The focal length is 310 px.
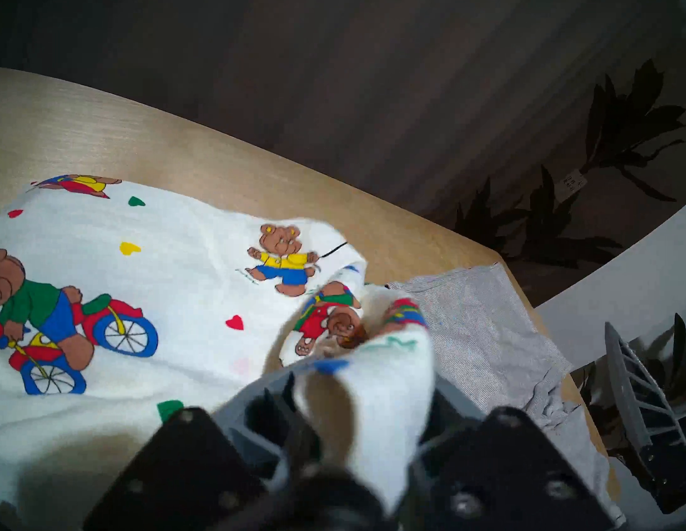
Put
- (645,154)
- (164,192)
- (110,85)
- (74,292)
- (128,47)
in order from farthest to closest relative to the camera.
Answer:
(645,154) → (110,85) → (128,47) → (164,192) → (74,292)

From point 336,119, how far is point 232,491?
93.9 cm

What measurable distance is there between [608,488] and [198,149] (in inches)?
31.38

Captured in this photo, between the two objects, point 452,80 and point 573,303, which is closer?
point 573,303

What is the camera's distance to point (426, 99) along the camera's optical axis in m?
0.891

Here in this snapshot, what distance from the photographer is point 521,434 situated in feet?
0.211

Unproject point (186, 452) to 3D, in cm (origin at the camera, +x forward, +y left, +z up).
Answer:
(6.5, 3.6, -4.3)

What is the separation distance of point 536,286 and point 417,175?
67.2 cm

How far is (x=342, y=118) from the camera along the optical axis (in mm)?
872

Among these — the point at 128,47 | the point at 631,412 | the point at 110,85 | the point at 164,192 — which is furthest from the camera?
the point at 110,85

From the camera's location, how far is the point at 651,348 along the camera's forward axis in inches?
37.37

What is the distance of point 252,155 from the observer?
1.079ft

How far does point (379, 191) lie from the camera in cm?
117.2

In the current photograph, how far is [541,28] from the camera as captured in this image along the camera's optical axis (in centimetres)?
75.7

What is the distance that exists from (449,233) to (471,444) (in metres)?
0.565

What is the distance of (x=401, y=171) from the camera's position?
1116 mm

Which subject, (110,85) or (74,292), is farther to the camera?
(110,85)

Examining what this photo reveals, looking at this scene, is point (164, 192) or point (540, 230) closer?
point (164, 192)

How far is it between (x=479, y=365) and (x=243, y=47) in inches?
31.14

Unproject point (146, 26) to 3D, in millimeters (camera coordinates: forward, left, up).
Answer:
(545, 419, 506)

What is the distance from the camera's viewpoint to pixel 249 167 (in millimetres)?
313

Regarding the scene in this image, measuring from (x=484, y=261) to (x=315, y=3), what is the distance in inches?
26.62

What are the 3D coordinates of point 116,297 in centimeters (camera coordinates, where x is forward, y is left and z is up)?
(14.7, 11.6, -1.6)
